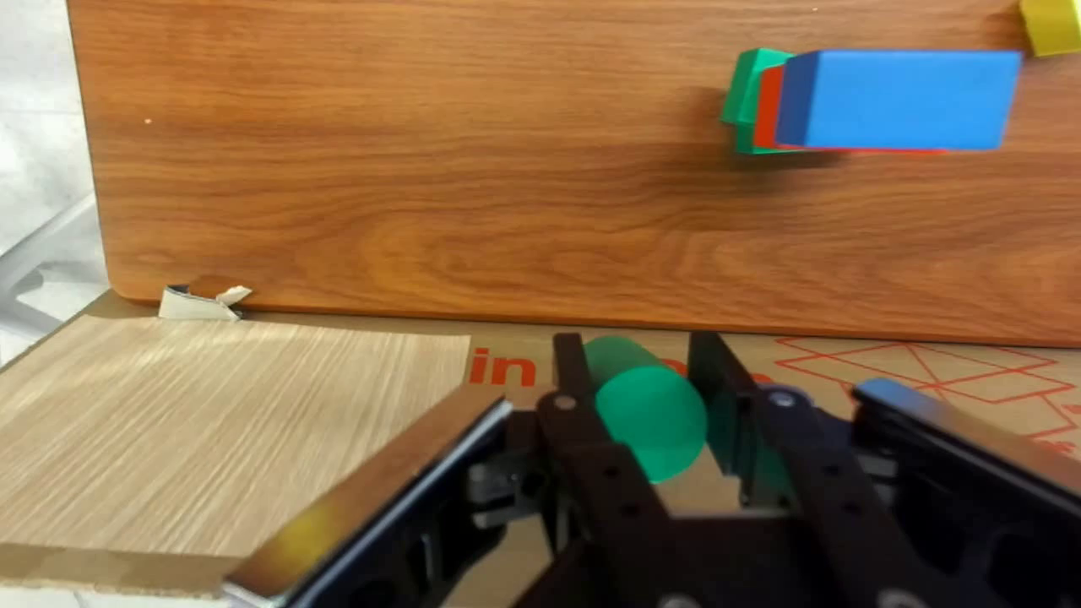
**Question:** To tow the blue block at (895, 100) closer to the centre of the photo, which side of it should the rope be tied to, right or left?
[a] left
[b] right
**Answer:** [a] left

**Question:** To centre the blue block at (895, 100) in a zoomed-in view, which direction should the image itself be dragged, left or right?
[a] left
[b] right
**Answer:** [a] left

